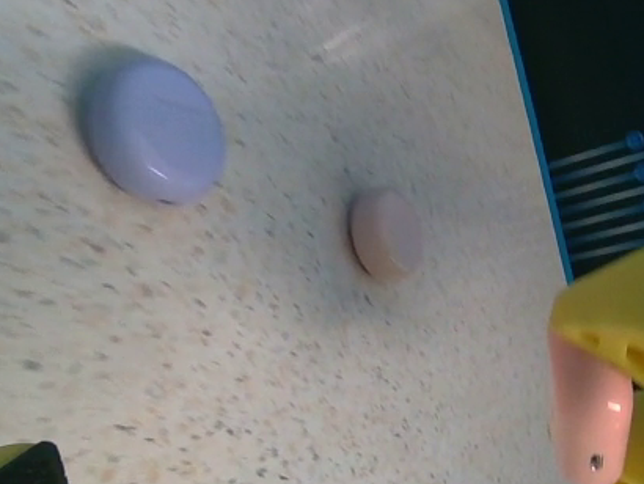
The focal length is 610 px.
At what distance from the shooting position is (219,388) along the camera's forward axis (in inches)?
8.41

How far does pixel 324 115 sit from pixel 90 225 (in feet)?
0.51

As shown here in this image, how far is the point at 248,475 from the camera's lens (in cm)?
21.4

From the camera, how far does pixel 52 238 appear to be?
0.18 m

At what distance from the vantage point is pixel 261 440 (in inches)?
8.78

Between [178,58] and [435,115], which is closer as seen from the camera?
[178,58]

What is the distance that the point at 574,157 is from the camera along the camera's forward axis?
0.69 m

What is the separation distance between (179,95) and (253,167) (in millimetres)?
58

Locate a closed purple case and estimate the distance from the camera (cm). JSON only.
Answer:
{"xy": [153, 128], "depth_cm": 19.4}

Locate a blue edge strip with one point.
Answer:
(545, 178)

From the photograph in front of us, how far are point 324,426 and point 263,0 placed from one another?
0.653 ft

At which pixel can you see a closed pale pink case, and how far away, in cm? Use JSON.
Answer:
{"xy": [385, 231], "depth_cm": 29.7}

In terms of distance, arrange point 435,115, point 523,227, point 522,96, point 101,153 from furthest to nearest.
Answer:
point 522,96, point 523,227, point 435,115, point 101,153

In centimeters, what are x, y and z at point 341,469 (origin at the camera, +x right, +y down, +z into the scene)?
(0.8, 9.6, 25.6)

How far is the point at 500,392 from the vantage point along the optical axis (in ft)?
1.35

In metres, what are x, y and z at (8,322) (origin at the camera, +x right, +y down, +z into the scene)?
(-0.082, 0.021, 0.162)

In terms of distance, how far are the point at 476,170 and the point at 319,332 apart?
263 millimetres

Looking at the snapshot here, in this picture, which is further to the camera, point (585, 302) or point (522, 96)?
point (522, 96)

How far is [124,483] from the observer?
176 mm

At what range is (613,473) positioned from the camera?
176 millimetres
